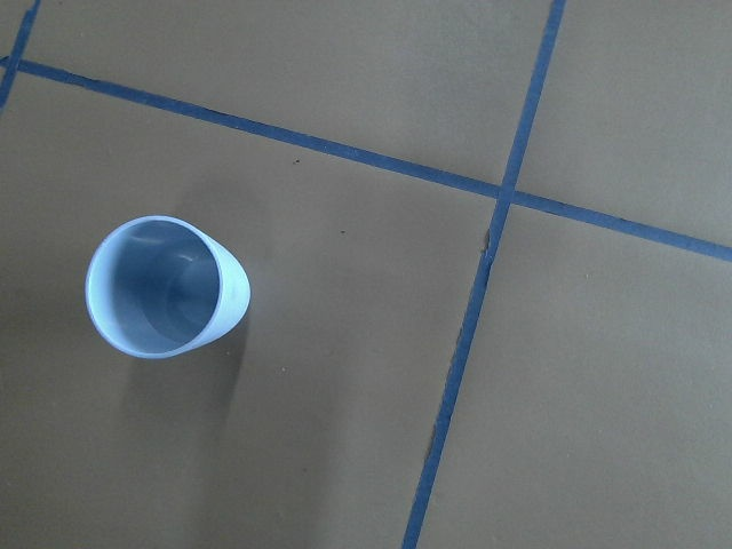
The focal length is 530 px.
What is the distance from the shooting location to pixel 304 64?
1.337 ft

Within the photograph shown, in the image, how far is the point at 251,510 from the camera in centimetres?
38.2

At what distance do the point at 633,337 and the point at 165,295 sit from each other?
0.34m

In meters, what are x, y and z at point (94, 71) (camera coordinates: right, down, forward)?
(-0.214, -0.158, 0.413)

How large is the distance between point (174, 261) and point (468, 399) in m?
0.23

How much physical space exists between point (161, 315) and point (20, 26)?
26.7cm

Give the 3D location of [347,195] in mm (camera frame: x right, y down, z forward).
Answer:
(-15, -59, 398)

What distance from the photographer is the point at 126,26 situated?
415mm

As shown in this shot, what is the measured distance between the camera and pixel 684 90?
15.57 inches

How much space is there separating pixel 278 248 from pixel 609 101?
27.2 cm

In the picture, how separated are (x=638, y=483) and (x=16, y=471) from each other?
45.2cm

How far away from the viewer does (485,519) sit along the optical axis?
37.6 cm

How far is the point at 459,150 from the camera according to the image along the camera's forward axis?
39.8 centimetres

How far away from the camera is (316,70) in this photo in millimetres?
407

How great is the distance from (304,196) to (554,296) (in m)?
0.20

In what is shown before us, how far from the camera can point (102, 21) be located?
1.367ft

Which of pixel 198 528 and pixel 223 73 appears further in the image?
pixel 223 73

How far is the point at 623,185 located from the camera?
391 mm

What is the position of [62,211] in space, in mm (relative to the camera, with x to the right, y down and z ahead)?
(-233, -47, 404)
